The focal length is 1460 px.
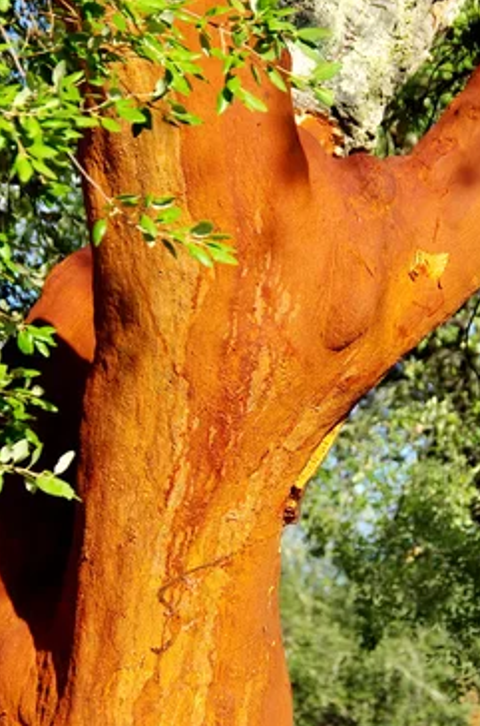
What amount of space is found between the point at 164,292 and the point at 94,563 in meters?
0.72

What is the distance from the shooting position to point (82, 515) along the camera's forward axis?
150 inches

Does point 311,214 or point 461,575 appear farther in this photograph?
point 461,575

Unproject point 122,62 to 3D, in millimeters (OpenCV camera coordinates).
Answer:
(-266, -679, 3386)

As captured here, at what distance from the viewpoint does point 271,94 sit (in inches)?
141

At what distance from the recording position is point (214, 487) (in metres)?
3.66

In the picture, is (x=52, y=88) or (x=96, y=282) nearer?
(x=52, y=88)

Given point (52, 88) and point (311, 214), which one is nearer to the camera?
point (52, 88)

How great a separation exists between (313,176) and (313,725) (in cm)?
2194

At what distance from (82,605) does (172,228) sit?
1.04 m

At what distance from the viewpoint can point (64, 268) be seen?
15.1ft

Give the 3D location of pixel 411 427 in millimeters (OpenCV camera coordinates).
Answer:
(1374, 518, 11695)

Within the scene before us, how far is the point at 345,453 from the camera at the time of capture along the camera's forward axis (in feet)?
40.3

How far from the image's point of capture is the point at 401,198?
3965mm

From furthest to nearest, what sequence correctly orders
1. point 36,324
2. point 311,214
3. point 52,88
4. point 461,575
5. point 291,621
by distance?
point 291,621 → point 461,575 → point 36,324 → point 311,214 → point 52,88

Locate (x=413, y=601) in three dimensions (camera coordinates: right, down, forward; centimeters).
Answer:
(138, 189, 1150)

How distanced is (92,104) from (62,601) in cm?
133

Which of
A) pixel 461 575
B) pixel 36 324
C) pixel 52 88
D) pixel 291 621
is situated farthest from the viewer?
pixel 291 621

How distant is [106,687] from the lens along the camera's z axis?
142 inches

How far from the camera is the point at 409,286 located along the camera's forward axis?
3.92 metres

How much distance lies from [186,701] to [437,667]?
20.4 metres

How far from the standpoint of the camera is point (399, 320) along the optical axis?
3916 mm

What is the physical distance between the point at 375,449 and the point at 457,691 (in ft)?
7.12
